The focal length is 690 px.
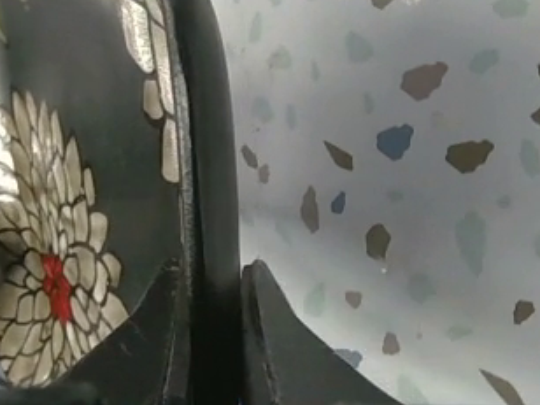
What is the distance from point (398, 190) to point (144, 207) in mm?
113

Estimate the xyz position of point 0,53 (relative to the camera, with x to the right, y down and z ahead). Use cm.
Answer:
(-9.1, -5.0, 22.6)

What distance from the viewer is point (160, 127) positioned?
162 mm

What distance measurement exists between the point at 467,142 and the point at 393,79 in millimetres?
37

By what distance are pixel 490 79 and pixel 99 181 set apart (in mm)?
126

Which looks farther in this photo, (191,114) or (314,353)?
(191,114)

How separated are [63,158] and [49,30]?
0.041m

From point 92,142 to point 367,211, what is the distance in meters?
0.121

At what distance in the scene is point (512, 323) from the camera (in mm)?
233

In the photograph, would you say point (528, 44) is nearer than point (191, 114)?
No

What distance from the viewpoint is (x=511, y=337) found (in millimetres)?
235

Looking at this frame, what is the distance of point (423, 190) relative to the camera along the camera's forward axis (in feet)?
0.826

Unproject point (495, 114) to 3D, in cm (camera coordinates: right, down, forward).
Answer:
(7.1, -2.8, 22.3)

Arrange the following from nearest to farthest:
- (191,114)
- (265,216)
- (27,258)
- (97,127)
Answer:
(191,114), (97,127), (27,258), (265,216)

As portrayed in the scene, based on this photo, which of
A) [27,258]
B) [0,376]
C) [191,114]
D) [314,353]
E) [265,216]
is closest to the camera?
[314,353]

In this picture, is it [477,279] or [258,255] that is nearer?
[477,279]

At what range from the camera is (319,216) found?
0.983 ft

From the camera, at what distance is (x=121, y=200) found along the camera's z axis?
0.191m

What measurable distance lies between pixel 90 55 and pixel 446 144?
0.409 ft

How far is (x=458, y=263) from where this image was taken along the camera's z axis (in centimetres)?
24.6

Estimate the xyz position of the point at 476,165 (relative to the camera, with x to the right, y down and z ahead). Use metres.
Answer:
(0.068, -0.012, 0.232)

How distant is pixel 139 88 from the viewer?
0.164m

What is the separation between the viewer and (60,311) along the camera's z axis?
256 millimetres
